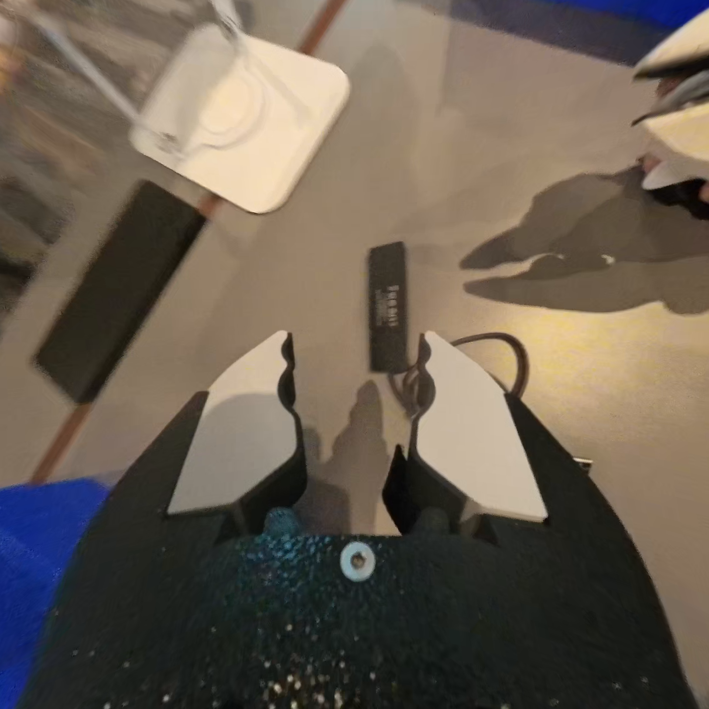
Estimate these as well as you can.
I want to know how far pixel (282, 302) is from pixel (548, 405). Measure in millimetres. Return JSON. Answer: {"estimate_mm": 239}
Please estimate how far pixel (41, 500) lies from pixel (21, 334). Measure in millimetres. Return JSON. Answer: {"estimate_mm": 234}
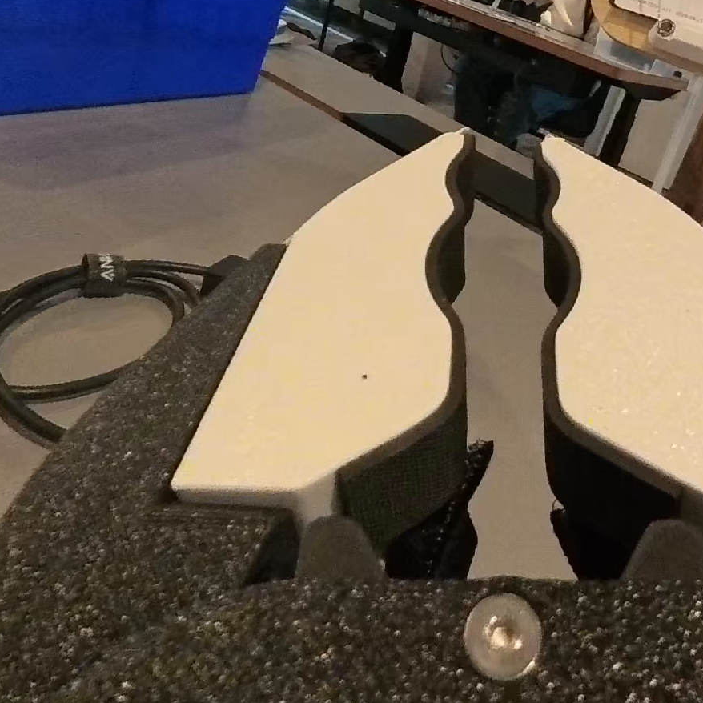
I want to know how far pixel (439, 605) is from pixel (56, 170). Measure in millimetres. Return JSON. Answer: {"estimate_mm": 361}
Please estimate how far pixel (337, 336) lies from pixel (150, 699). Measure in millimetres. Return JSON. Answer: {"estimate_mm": 39}
